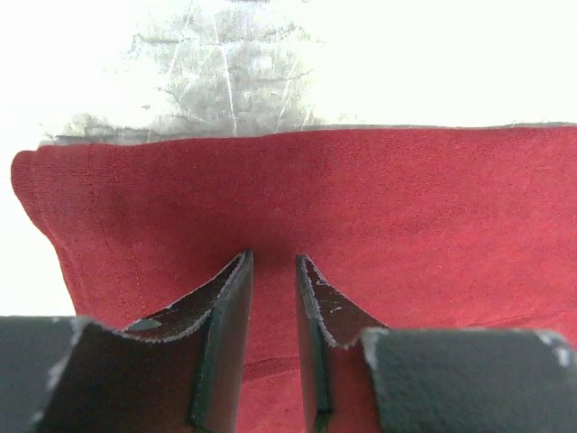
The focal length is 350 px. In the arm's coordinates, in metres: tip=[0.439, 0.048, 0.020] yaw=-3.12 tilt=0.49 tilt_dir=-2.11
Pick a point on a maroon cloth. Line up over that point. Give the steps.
Maroon cloth: at (442, 227)
Spot straight below the gripper: (271, 256)
Offset right in the picture ≈ 0.081 m
Offset up in the picture ≈ 0.005 m
Picture right, in the arm's axes = (cos(yaw), sin(yaw)) = (cos(-3.12), sin(-3.12)) = (-1.000, -0.022)
Picture up, in the arm's axes = (-sin(yaw), cos(yaw)) = (0.022, -1.000)
Move = offset right · picture right + offset up · picture up = 0.081 · (-1.000, -0.022) + 0.005 · (0.022, -1.000) = (-0.081, -0.007) m
Target = tip + move = (0.439, 0.048) + (-0.081, -0.007) = (0.358, 0.041) m
Length of the move = √((-0.081)² + (-0.007)²) = 0.081 m
Lined up to begin with (within 0.02 m)? 0.081 ≥ 0.02, so no
